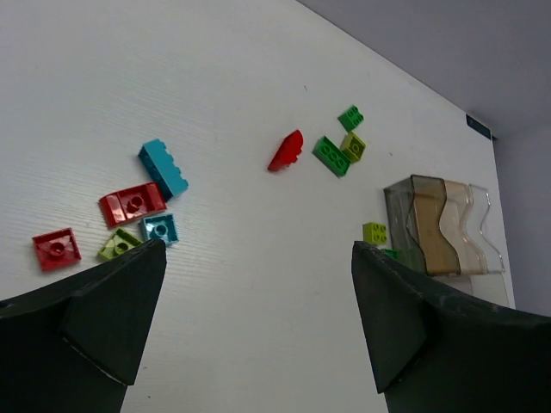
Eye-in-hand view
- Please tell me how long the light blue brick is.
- 6.5 centimetres
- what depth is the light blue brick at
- 36.1 centimetres
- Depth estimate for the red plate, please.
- 34.5 centimetres
